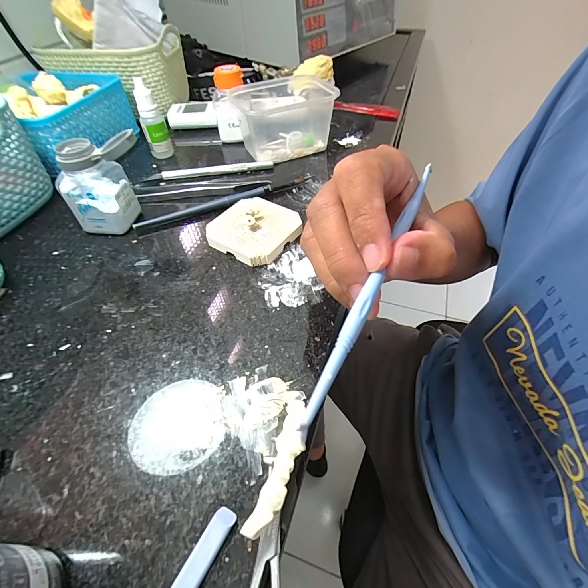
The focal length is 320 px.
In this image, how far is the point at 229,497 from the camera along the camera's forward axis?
0.15m

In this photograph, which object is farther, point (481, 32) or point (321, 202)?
point (481, 32)

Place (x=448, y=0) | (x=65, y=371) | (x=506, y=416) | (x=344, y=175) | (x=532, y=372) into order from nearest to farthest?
1. (x=344, y=175)
2. (x=65, y=371)
3. (x=532, y=372)
4. (x=506, y=416)
5. (x=448, y=0)

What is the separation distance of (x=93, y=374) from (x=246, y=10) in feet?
2.23

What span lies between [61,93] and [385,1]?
2.090 ft

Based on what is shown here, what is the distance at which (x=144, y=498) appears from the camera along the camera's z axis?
0.15 m

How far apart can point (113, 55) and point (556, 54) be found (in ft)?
3.60

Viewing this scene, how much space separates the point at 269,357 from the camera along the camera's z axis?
195 mm

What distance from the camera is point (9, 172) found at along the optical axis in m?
0.26

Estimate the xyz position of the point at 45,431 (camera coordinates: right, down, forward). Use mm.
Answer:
(-133, 74, 169)

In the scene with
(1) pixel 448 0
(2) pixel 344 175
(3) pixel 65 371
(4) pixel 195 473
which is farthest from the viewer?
(1) pixel 448 0

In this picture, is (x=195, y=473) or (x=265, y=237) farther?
(x=265, y=237)

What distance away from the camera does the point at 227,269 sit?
0.24 m

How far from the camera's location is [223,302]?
0.22 meters

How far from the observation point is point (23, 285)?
0.24 metres

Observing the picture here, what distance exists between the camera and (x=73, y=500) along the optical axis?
149 mm

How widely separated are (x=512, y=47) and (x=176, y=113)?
100.1 centimetres

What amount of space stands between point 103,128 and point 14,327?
0.24m

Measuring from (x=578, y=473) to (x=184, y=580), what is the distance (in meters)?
0.23

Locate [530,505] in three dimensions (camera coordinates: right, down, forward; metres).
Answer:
(0.186, 0.166, 0.249)

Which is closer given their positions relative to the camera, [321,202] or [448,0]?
[321,202]

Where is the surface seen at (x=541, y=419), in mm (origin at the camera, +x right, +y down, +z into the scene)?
(183, 93, 234)

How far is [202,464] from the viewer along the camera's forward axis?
0.16 meters
